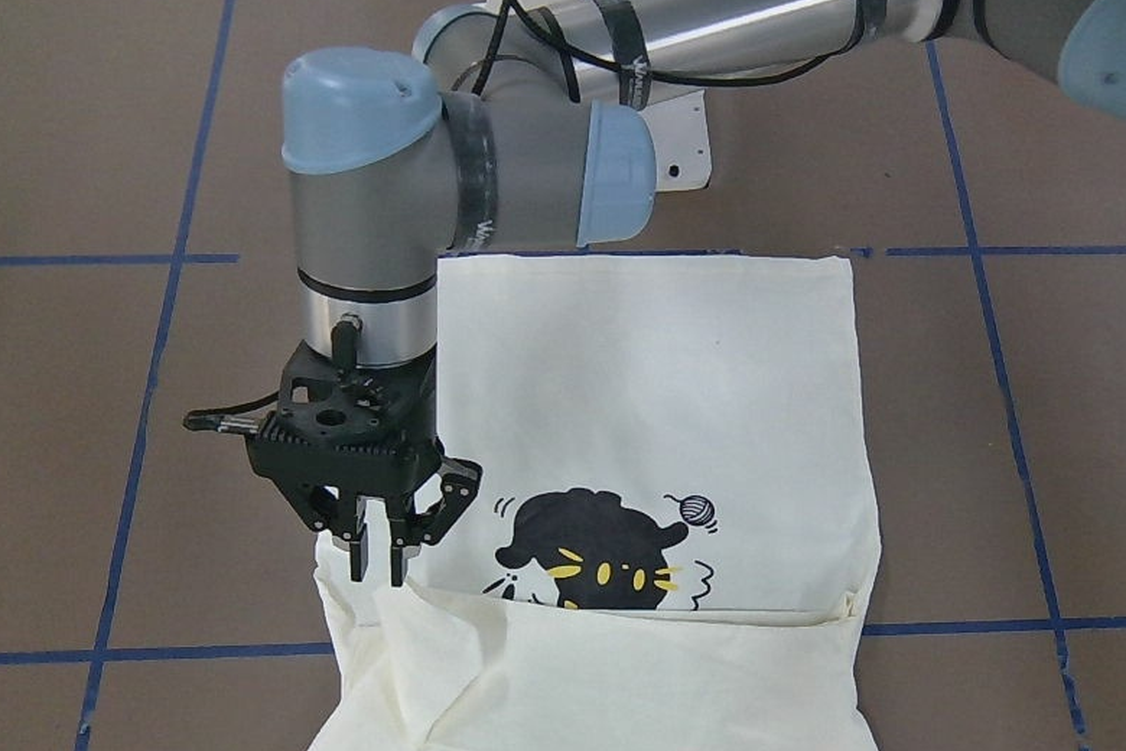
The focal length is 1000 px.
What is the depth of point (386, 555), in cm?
84.9
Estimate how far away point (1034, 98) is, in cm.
112.2
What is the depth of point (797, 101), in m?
1.101
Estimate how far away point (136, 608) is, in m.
0.825
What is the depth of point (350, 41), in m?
1.112
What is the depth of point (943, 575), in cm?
87.4
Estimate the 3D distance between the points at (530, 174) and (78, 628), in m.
0.572
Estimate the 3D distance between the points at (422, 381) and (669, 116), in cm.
63.2
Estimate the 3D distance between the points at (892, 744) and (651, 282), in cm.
49.2
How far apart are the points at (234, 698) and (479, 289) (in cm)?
43.7
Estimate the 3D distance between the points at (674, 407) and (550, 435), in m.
0.118
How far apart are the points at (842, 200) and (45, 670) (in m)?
0.858
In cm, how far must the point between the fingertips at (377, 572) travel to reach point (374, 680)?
13.3
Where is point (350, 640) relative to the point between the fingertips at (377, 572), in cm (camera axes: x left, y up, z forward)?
5.6, -6.3, 11.9
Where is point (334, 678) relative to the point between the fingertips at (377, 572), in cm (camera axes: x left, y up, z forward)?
6.8, -9.3, 11.7
